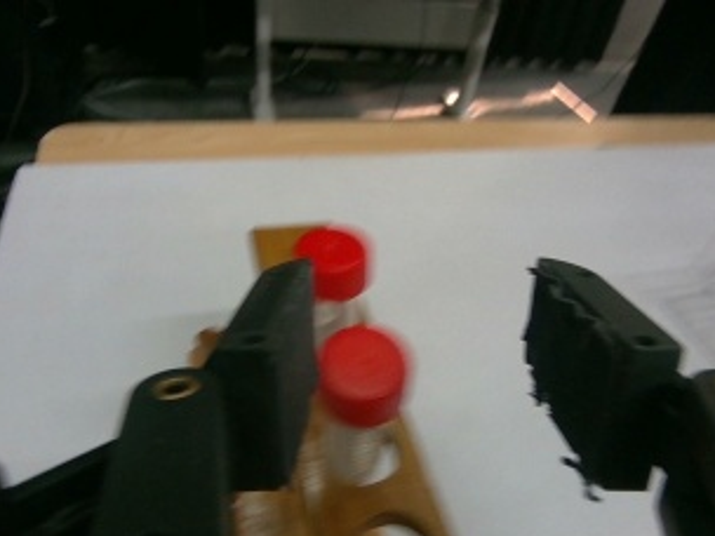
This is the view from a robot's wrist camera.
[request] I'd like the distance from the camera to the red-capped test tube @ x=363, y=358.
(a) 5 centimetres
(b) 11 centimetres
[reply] b
